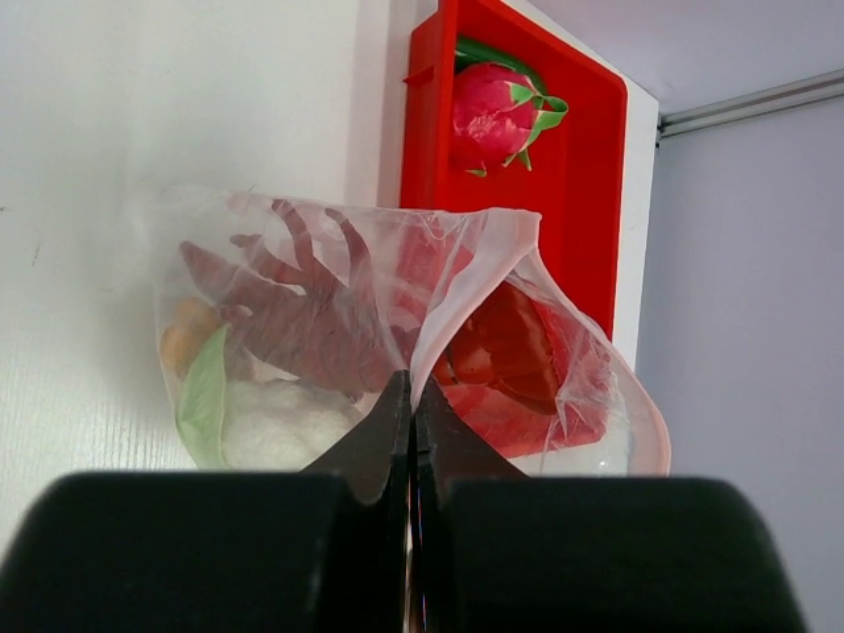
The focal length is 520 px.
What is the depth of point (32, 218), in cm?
32.5
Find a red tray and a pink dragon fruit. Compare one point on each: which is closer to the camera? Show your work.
Red tray: pixel (572, 185), depth ≈ 65.9 cm
Pink dragon fruit: pixel (499, 118), depth ≈ 46.6 cm
Depths: 46.6 < 65.9
Closer: pink dragon fruit
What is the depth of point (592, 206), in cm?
63.8
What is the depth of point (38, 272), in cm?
32.9
